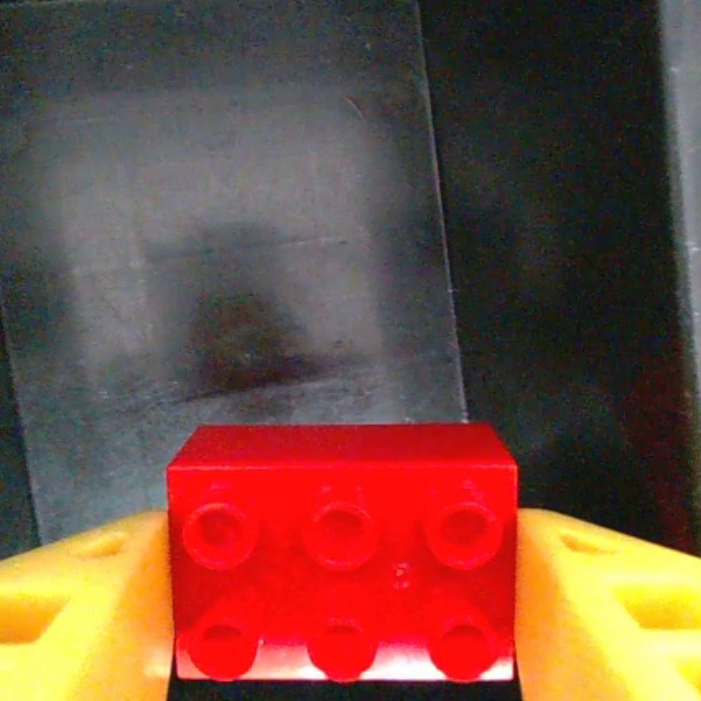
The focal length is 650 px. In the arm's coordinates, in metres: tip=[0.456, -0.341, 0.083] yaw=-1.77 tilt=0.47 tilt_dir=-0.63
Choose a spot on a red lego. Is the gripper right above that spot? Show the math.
Red lego: at (343, 555)
Spot straight below the gripper: (342, 545)
Offset right in the image ≈ -0.003 m
Offset up in the image ≈ 0.003 m
Image right, in the arm's axes = (cos(yaw), sin(yaw)) = (cos(-1.77), sin(-1.77)) = (-0.198, -0.980)
Image up, in the arm's axes = (-sin(yaw), cos(yaw)) = (0.980, -0.198)
Move = offset right × image right + offset up × image up = -0.003 × (-0.198, -0.980) + 0.003 × (0.980, -0.198) = (0.004, 0.002) m
Target = tip + move = (0.456, -0.341) + (0.004, 0.002) = (0.460, -0.339) m
Length of the move = √(0.004² + 0.002²) = 0.004 m
Lined up (within 0.02 m)? 0.004 < 0.02, so yes
